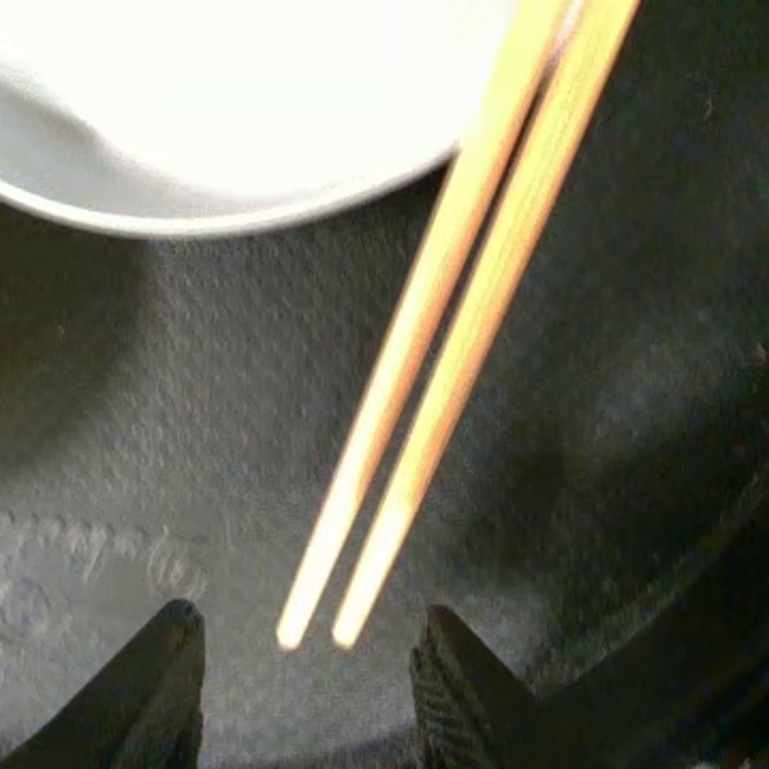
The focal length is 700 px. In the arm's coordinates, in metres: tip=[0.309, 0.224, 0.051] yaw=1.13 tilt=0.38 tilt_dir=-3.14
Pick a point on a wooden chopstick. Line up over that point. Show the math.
Wooden chopstick: at (391, 524)
Spot straight below the gripper: (348, 522)
Error right in the picture ~ 0.010 m
Error up in the picture ~ 0.000 m
Picture right, in the arm's axes = (cos(yaw), sin(yaw)) = (cos(1.13), sin(1.13)) = (0.427, 0.904)
Picture up, in the arm's axes = (-sin(yaw), cos(yaw)) = (-0.904, 0.427)
Move = error right * picture right + error up * picture up = 0.010 * (0.427, 0.904) + 0.000 * (-0.904, 0.427) = (0.004, 0.009) m
New position = tip + move = (0.309, 0.224) + (0.004, 0.009) = (0.313, 0.233) m
Distance to move = sqrt(0.004**2 + 0.009**2) = 0.010 m
Lined up to begin with (within 0.02 m)? 0.010 < 0.02, so yes
